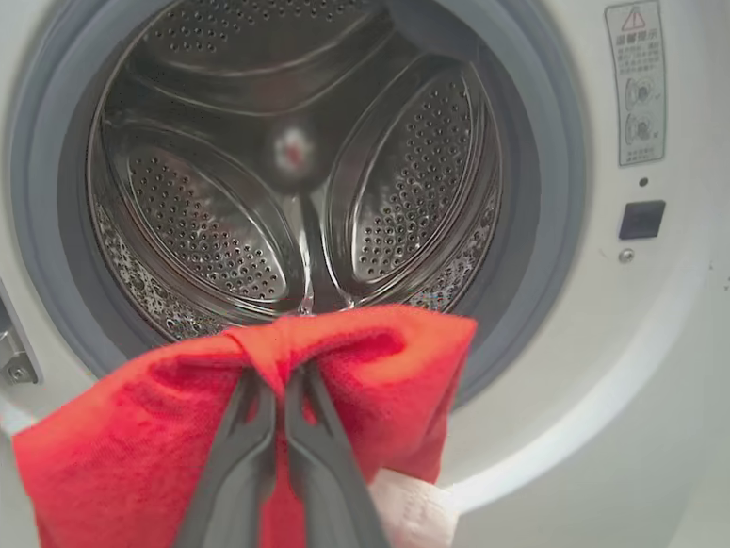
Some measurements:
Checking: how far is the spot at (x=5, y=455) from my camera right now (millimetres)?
Close to 257 millimetres.
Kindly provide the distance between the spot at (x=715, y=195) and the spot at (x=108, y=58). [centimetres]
It's about 29.7 centimetres.
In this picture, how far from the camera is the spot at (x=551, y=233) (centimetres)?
About 26.4 centimetres from the camera.
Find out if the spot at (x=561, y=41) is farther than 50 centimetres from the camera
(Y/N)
N
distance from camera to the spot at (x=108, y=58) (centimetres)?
20.1 centimetres from the camera.
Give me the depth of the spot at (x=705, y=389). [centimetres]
The spot at (x=705, y=389) sits about 31.3 centimetres away.
